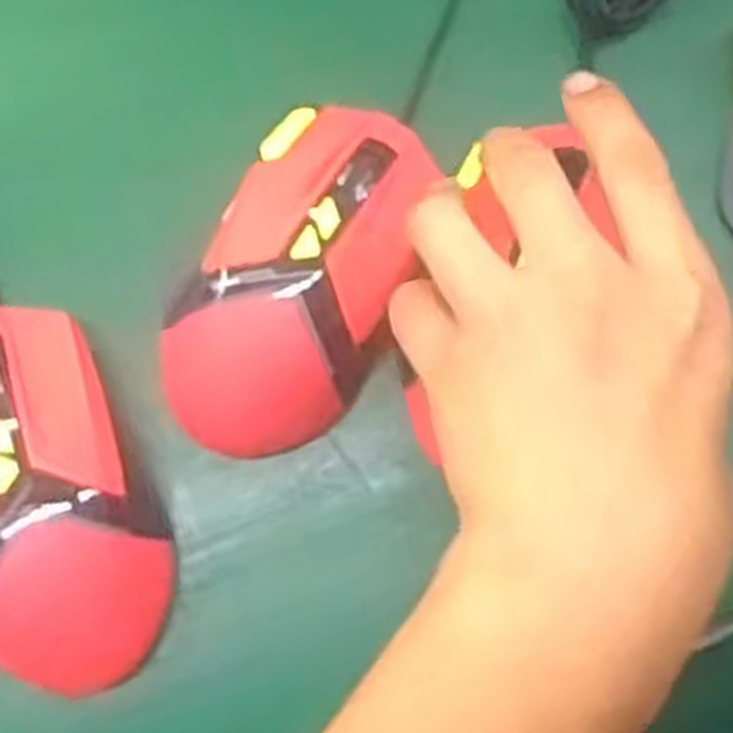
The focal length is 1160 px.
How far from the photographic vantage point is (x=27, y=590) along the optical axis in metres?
0.371

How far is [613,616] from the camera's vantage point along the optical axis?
28.4 cm

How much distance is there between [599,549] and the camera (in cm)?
28.7

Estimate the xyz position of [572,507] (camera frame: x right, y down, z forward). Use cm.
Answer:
(5.1, 3.4, 29.0)

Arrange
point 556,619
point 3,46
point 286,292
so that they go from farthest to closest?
point 3,46 → point 286,292 → point 556,619

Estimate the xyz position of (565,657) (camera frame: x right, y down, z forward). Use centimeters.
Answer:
(4.7, 6.8, 28.5)

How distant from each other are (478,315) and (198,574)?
5.72 inches

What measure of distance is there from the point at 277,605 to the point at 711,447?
16.7 cm

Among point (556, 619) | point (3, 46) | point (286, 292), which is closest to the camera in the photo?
point (556, 619)

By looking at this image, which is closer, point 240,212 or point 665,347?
point 665,347

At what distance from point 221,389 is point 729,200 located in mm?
185

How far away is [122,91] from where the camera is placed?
0.514 m

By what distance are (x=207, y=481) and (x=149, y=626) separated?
0.160 feet

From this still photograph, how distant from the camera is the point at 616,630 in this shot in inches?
11.18

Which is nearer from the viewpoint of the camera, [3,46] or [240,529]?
[240,529]

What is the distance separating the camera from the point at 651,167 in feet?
1.061

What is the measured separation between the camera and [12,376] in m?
0.375

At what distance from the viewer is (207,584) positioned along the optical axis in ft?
1.299

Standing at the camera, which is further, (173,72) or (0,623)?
(173,72)

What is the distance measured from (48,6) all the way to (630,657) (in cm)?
36.2

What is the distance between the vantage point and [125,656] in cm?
39.2

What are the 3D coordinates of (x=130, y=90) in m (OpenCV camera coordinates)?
(-0.106, -0.124, 0.515)
